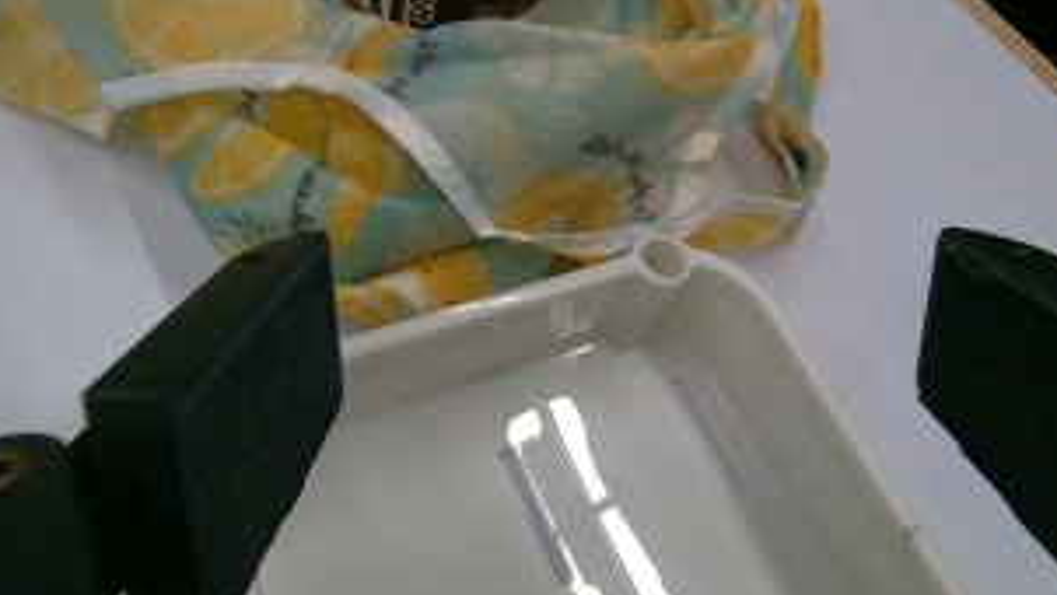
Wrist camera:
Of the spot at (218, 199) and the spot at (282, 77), the spot at (282, 77) is higher.
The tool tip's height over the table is 10.3 centimeters.
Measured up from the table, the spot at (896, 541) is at 3.5 centimeters.
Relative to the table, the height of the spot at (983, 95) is 0.0 centimeters.
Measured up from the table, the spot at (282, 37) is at 5.2 centimeters.
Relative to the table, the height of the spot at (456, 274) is 2.6 centimeters.
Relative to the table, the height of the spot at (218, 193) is 3.2 centimeters.
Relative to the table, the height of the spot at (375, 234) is 3.4 centimeters.
